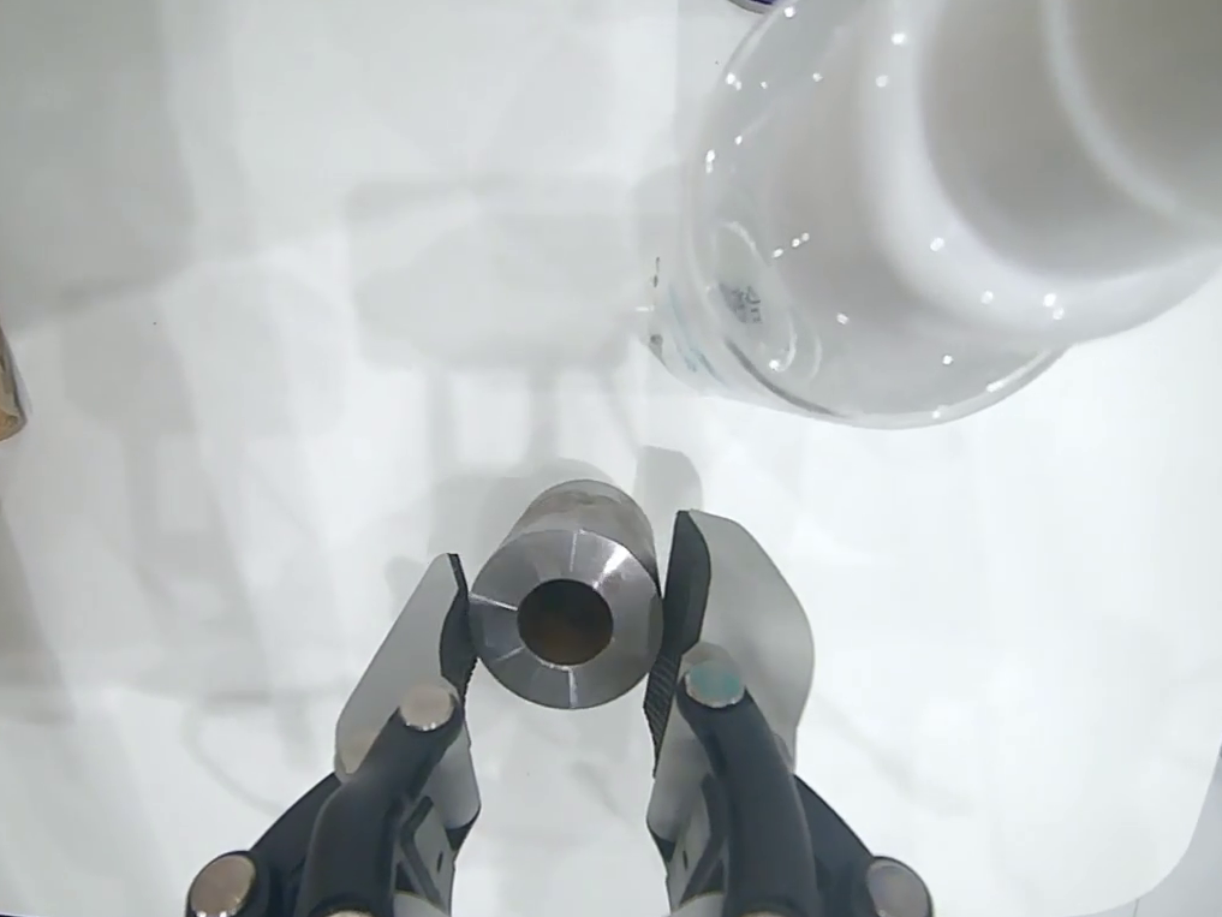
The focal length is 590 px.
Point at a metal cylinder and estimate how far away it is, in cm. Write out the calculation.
Location: (562, 630)
Edges: (471, 600), (658, 590)
Size in the image = sqrt((658 - 471)^2 + (600 - 590)^2) = 187 px
Actual size: about 3.1 cm
Distance from the camera = focal length * actual size / size in the image = 590 * 3.1 / 187 = 9.8 cm
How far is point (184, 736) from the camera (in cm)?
19.0
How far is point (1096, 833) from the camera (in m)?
0.17
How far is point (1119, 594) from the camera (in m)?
0.15
